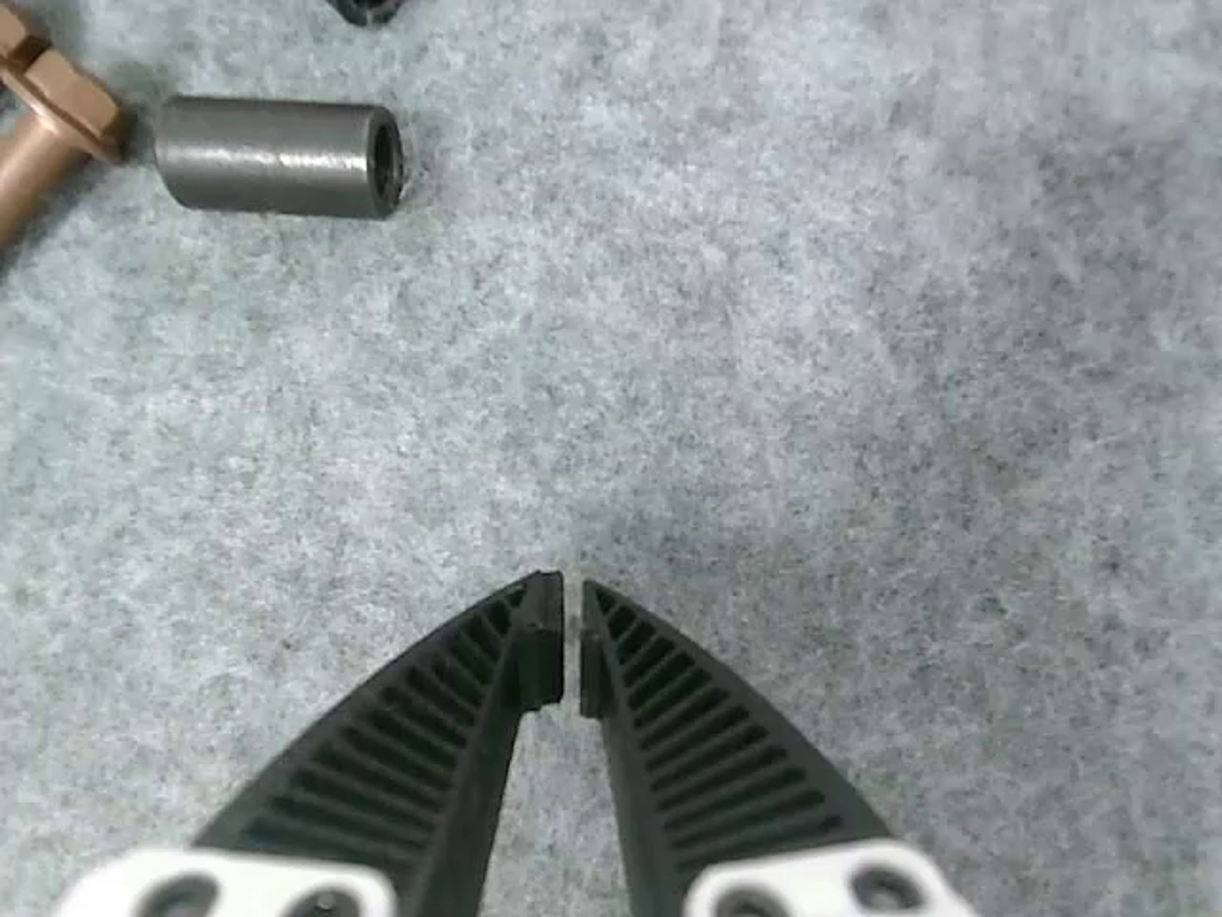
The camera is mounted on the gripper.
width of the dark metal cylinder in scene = 0.017 m
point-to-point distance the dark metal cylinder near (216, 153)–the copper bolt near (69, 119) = 0.025 m
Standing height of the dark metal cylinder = 0.015 m
